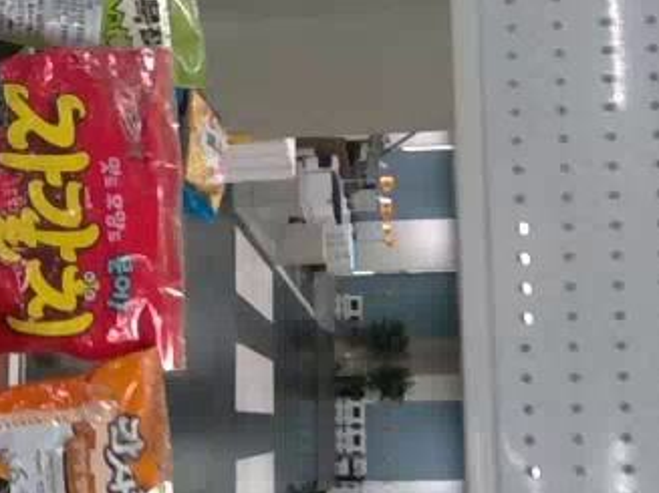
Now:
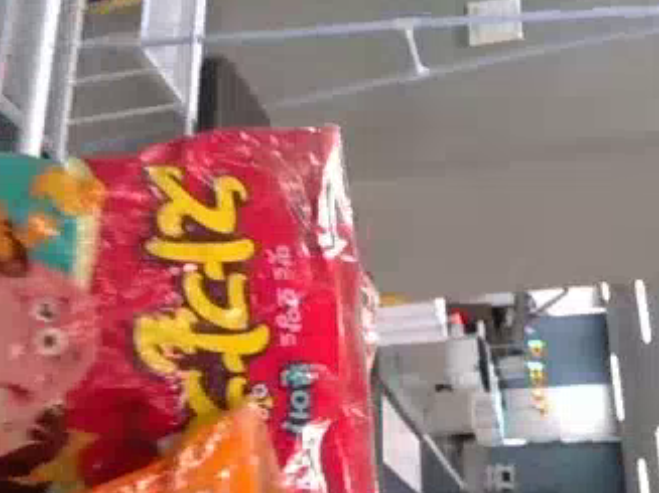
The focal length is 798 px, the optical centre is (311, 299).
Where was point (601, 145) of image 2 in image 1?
[443, 0]
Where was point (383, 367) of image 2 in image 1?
[237, 201]
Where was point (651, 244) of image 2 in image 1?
hidden
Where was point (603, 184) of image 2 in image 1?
[444, 36]
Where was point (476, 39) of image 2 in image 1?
out of view
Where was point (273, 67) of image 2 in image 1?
out of view
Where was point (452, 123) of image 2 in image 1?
out of view
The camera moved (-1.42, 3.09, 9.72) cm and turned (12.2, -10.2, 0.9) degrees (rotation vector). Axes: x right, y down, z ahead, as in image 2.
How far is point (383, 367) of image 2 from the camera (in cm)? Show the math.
In image 1: (237, 201)
Lens distortion: small
Without the rotation = (237, 201) rotated by (-12.2, 10.2, -0.9) degrees = (380, 372)
Shift in y = 372 − 367 = 5 px, too small to triangulate
Estimated depth ≈ 633.1 cm
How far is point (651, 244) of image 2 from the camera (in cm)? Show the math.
In image 1: hidden, so can't triangulate
Estimated depth ≈ 209.5 cm
